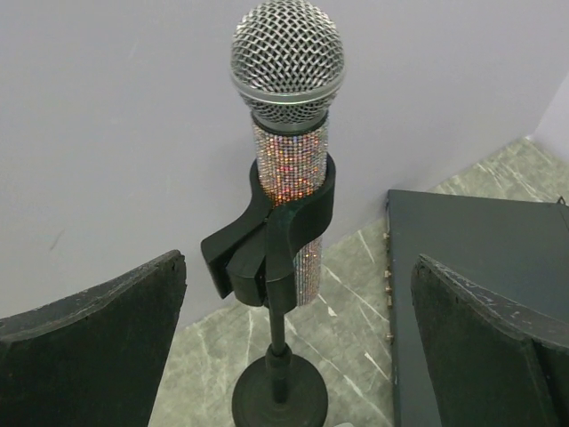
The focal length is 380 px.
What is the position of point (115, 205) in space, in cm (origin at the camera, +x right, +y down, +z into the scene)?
(-14.7, -0.7, 34.6)

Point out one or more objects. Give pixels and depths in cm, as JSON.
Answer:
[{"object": "microphone", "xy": [288, 107], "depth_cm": 16.3}]

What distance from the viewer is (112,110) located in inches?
11.54

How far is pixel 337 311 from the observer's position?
0.522 meters

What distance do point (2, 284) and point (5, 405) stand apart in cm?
32.6

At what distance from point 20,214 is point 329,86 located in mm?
267

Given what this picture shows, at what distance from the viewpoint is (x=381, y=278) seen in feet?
1.824

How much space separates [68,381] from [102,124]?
253 mm

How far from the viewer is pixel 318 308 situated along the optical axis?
0.527m

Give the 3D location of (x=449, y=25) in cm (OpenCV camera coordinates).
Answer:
(19.5, -22.2, 43.7)

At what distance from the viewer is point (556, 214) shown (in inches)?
22.08

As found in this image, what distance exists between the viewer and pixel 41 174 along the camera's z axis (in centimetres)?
29.4

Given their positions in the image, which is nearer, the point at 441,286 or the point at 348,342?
the point at 441,286

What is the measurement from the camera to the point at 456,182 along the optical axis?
0.696m

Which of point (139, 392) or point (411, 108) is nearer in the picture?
point (139, 392)

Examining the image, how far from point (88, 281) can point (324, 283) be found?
30.1 centimetres

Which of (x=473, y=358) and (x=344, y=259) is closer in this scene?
(x=473, y=358)

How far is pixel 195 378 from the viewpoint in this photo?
466 millimetres
